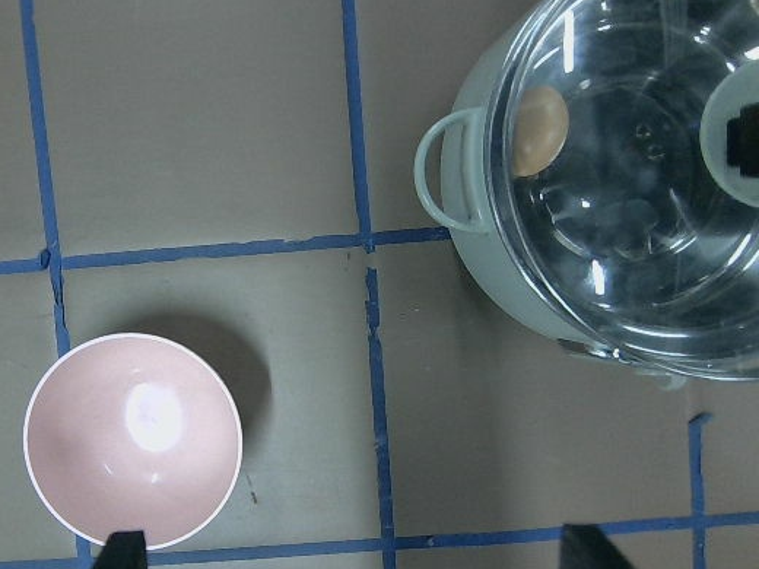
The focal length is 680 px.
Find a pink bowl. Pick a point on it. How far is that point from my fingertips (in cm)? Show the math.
Where the fingertips would meet: at (348, 545), depth ≈ 16.0 cm
Pink bowl: at (132, 432), depth ≈ 51.8 cm
Forward = object depth - fingertip depth = 51.8 - 16.0 = 35.8 cm
Right of the fingertips ≈ -13.8 cm
Down from the fingertips ≈ 4.2 cm
Total distance = √(forward² + right² + down²) = √(35.8² + (-13.8)² + 4.2²) = 38.6 cm
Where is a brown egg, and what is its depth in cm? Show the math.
Pixel: (543, 118)
Opposite edges: (540, 86), (540, 171)
Apparent span = 171 - 86 = 85 px
True span ≈ 5.4 cm
Distance = focal length × true span / apparent span = 680 × 5.4 / 85 = 43.2 cm
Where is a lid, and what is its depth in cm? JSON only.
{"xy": [628, 219], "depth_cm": 46.3}
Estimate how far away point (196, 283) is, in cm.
51.9
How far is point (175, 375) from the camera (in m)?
0.51
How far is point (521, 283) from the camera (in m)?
0.39
